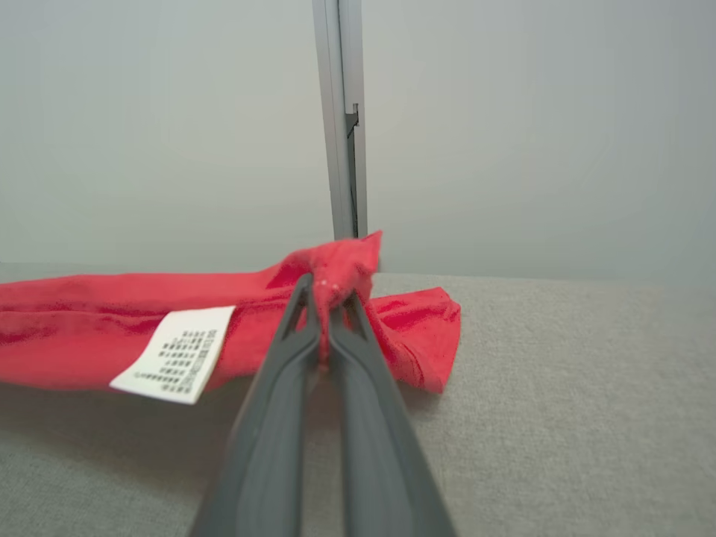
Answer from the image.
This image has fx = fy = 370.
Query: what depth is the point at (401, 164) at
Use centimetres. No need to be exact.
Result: 60 centimetres.
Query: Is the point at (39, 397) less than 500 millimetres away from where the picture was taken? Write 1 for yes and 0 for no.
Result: 1
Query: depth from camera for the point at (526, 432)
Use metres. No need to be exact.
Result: 0.22 metres.
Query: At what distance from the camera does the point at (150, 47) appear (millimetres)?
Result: 560 millimetres.
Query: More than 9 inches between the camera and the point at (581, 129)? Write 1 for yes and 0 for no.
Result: 1
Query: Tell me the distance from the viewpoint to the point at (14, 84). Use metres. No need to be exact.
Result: 0.63 metres.
